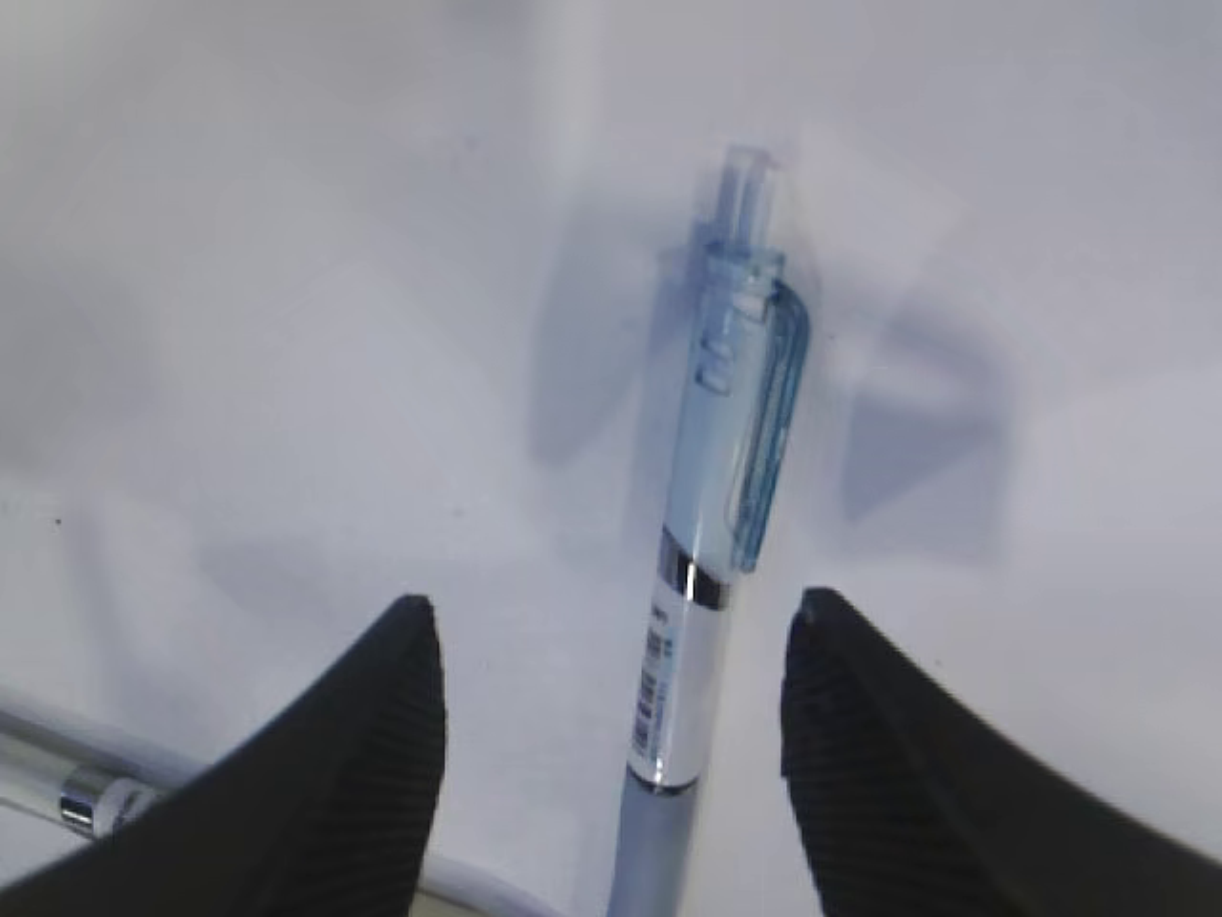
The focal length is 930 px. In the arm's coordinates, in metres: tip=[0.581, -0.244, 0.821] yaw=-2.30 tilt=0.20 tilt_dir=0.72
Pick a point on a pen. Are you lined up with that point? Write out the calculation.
Pen: pixel (753, 325)
Going straight down, the gripper lands at: (636, 521)
Gap right in the picture ~ 0.016 m
Gap up in the picture ~ 0.032 m
Picture right, in the arm's axes = (cos(yaw), sin(yaw)) = (cos(-2.30), sin(-2.30)) = (-0.666, -0.746)
Picture up, in the arm's axes = (-sin(yaw), cos(yaw)) = (0.746, -0.666)
Move = gap right * picture right + gap up * picture up = 0.016 * (-0.666, -0.746) + 0.032 * (0.746, -0.666) = (0.013, -0.033) m
New position = tip + move = (0.581, -0.244) + (0.013, -0.033) = (0.594, -0.277) m
Distance to move = sqrt(0.013**2 + (-0.033)**2) = 0.035 m
Lined up (within 0.02 m)? 0.035 >= 0.02, so no
